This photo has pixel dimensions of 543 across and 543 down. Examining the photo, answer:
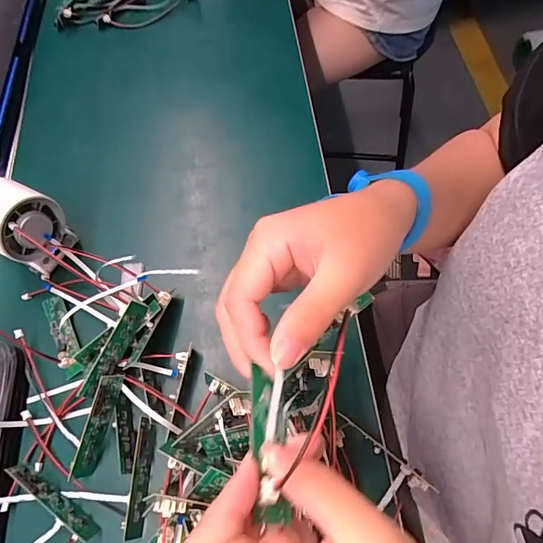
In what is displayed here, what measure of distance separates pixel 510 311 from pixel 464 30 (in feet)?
5.397

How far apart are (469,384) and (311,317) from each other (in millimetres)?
156

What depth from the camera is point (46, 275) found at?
1.289ft

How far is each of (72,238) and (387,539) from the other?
366mm

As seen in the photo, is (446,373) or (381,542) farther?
(446,373)

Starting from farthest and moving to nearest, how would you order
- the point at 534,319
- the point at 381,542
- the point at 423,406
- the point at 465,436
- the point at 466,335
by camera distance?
the point at 423,406, the point at 465,436, the point at 466,335, the point at 534,319, the point at 381,542

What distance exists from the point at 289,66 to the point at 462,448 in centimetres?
45.2

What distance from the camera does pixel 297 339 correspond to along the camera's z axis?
185mm

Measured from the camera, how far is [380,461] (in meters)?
0.309

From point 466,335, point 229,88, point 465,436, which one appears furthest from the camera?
point 229,88

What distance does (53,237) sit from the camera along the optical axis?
369 millimetres

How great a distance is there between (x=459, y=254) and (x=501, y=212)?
0.115ft

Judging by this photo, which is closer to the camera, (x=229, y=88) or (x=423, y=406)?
(x=423, y=406)

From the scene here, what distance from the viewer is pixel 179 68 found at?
1.719ft

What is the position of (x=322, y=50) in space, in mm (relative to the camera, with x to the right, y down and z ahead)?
(103, -448, 851)

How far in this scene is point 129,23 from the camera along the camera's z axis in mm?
566

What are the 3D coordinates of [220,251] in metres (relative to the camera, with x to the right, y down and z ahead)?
(-0.050, -0.020, 0.404)

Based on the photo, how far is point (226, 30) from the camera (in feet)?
1.763

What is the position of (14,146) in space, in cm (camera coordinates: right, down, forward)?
(-30.0, -14.6, 47.4)

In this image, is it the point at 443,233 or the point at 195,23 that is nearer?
the point at 443,233

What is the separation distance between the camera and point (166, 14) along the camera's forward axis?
0.565 m

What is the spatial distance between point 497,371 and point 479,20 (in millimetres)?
1670

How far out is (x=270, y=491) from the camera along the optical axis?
16.5 cm
